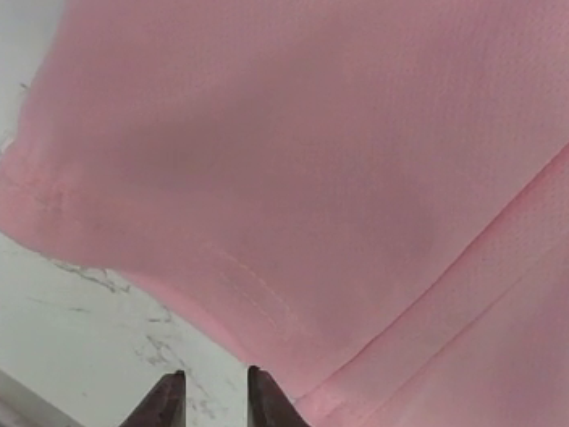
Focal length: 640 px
How long is a straight line from the fingertips to the pink cloth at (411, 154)? 0.079 m
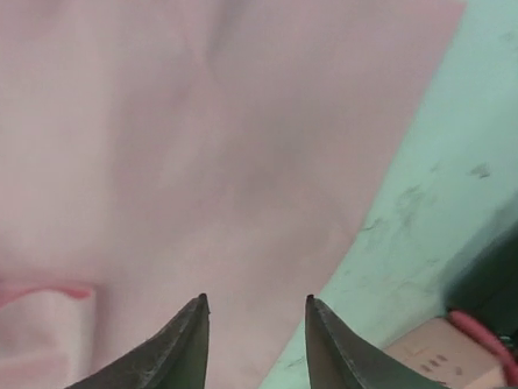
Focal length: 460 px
How long is a straight line from the fingertips to the pink cloth at (156, 136)? 0.106 m
